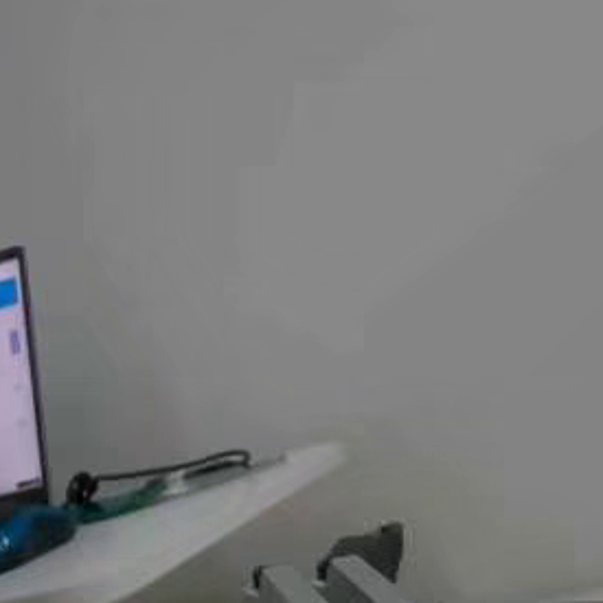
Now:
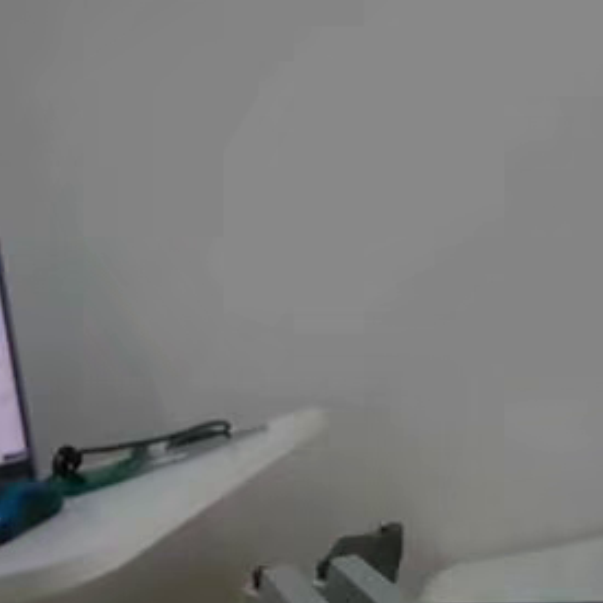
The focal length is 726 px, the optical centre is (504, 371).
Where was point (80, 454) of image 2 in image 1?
[95, 481]
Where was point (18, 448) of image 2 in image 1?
[33, 475]
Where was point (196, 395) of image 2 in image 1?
[214, 426]
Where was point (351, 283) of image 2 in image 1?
[375, 315]
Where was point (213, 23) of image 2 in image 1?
[246, 57]
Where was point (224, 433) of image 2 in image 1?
[243, 463]
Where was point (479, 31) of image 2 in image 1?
[508, 67]
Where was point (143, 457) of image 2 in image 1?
[159, 486]
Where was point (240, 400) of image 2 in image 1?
[258, 431]
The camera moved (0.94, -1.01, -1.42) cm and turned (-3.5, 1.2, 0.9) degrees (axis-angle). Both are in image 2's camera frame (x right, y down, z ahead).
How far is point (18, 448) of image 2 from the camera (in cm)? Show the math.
Same point in image 1: (33, 475)
Lens distortion: small
Corrected for the turn = (33, 475) rotated by (3.5, -1.2, -0.9) degrees = (16, 439)
Disparity in y = 439 - 448 = -9 px, too small to triangulate
Estimated depth ≈ 67.2 cm
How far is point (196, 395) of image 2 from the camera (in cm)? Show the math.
Same point in image 1: (214, 426)
Lens distortion: small
Corrected for the turn = (214, 426) rotated by (3.5, -1.2, -0.9) degrees = (198, 387)
Disparity in y = 387 - 395 = -8 px, too small to triangulate
Estimated depth ≈ 82.0 cm
